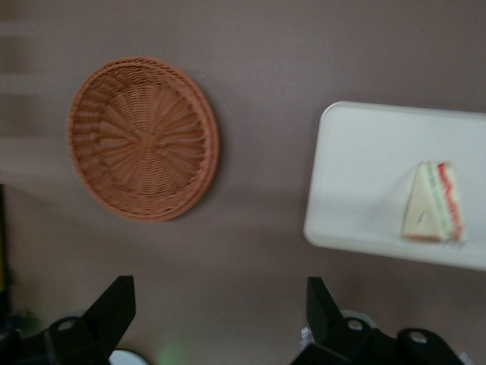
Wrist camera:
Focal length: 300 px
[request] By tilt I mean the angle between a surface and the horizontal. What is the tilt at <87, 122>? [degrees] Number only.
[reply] 53
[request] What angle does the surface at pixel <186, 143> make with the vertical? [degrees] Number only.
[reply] 86
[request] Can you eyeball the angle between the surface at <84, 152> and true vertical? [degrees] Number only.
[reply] 34
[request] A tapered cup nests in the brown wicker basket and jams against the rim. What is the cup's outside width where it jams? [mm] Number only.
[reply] 273
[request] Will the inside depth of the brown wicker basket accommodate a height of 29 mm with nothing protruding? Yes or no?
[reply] Yes.
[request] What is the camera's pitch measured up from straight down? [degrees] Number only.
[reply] 14
